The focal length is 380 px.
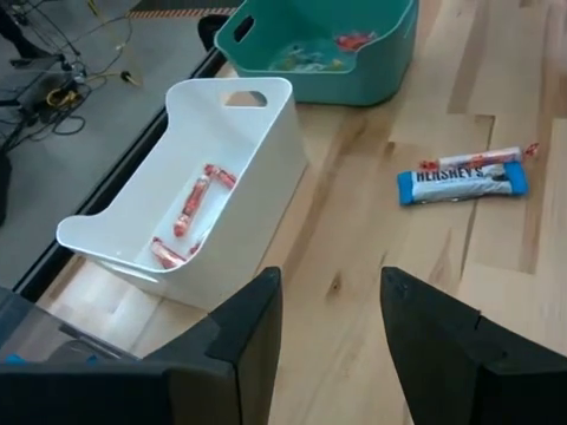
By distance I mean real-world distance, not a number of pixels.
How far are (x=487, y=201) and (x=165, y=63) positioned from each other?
274.2 cm

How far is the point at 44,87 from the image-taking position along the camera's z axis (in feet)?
9.30

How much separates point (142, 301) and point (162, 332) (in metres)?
0.04

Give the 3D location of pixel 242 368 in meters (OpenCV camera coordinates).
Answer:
(-0.007, 0.025, 0.062)

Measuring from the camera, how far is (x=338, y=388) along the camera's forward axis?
0.24m

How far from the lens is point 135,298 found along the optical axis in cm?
33.8

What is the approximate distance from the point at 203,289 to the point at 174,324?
6.5 centimetres

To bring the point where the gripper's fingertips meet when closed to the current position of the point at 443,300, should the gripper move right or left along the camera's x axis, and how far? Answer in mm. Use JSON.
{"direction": "right", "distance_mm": 20}

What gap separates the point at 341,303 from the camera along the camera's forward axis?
0.28 metres

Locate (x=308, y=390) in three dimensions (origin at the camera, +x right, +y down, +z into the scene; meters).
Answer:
(0.017, 0.115, 0.246)

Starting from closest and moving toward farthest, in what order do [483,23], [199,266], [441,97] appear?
[199,266] < [441,97] < [483,23]

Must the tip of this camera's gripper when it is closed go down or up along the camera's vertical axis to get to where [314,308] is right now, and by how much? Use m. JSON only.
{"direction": "down", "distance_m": 0.051}

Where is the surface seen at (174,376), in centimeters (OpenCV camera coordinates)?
(-1.0, 1.6, 3.7)

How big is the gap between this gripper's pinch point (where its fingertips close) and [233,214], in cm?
16.4

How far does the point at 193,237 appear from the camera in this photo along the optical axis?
34.8 centimetres

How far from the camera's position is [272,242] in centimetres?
32.8

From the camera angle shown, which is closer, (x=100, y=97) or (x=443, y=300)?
(x=443, y=300)

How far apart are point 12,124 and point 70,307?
9.692 feet

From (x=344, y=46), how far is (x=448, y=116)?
0.17 metres

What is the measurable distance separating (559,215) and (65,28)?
172.12 inches

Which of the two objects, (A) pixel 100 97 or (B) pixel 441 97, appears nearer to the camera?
(B) pixel 441 97

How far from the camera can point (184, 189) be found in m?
0.39

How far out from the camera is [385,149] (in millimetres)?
353

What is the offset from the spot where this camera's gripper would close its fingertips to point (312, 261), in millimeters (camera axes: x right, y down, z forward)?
(9, 19, 196)

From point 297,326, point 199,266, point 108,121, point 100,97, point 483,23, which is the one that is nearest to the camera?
point 199,266

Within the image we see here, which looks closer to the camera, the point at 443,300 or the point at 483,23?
the point at 443,300

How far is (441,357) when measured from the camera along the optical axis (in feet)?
0.23
